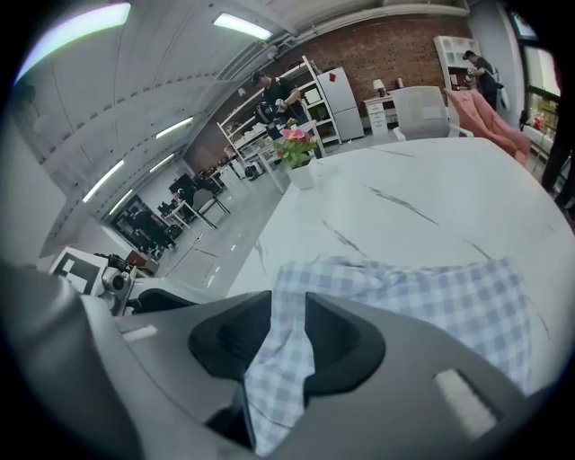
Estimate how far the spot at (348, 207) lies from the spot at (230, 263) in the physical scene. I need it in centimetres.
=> 168.9 cm.
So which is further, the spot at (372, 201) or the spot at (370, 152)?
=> The spot at (370, 152).
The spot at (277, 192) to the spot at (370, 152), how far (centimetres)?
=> 208.8 cm.
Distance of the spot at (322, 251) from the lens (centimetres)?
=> 21.0 cm.
